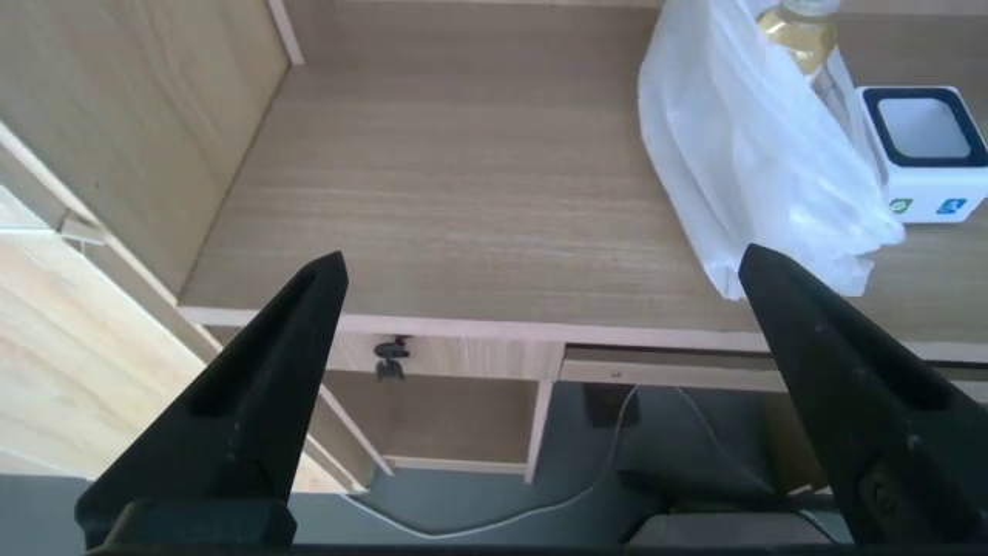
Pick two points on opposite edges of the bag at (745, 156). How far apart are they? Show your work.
Actual span: about 12.8 cm
Opposite edges: (668, 194), (832, 115)
Span in pixels = sqrt((832 - 668)^2 + (194 - 115)^2) = 182 px
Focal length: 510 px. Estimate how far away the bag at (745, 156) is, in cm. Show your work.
Depth = focal length * actual span / span in pixels = 510 * 12.8 / 182 = 35.9 cm
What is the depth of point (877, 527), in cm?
8.2
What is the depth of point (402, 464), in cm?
92.5
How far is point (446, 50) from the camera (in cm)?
57.6
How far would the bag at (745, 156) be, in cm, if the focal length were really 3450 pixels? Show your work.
Depth = focal length * actual span / span in pixels = 3450 * 12.8 / 182 = 242.6 cm
